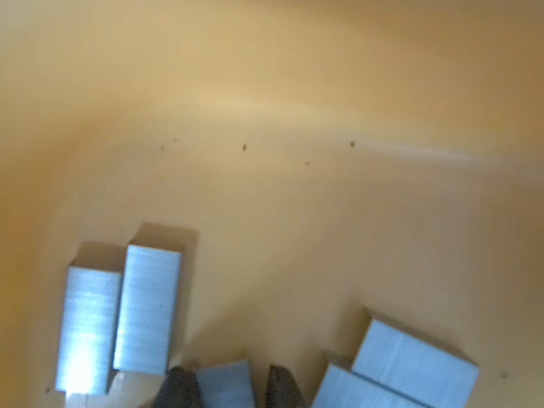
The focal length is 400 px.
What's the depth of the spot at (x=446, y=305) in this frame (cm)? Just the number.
10.5
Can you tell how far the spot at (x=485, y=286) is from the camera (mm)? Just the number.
105
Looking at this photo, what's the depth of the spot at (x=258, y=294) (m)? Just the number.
0.099
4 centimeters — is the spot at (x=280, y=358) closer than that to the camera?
no
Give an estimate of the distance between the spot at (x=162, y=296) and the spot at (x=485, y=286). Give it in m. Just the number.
0.076
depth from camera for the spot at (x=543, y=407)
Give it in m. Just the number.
0.112
